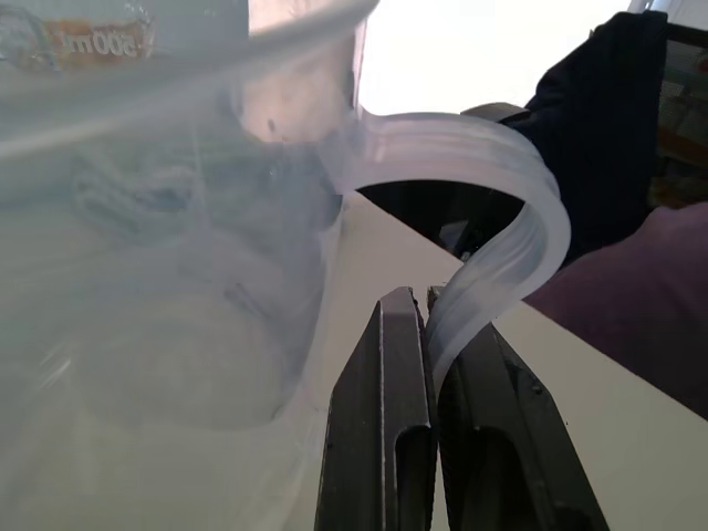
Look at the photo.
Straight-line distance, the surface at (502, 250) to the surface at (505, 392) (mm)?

Best guess: 22 millimeters.

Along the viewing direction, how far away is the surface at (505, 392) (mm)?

The depth is 64 millimeters.

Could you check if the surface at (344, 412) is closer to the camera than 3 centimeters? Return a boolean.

false

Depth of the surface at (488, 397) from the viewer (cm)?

6.3 centimeters from the camera.

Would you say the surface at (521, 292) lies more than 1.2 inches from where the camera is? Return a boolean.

true

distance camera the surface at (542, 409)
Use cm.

Roughly 6.3 centimeters from the viewpoint.

